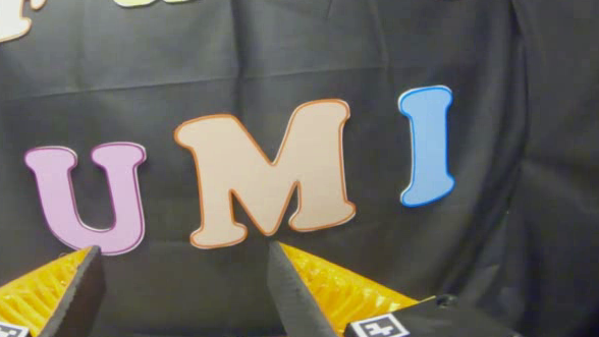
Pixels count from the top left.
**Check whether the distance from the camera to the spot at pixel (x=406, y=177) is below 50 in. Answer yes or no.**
Yes

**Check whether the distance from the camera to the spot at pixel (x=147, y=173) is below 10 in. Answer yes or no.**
No

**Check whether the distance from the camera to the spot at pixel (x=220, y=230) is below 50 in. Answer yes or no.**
Yes

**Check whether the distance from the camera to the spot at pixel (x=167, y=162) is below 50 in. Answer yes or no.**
Yes

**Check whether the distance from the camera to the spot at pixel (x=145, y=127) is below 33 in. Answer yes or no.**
Yes

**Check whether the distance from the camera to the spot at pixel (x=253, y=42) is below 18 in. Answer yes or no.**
No

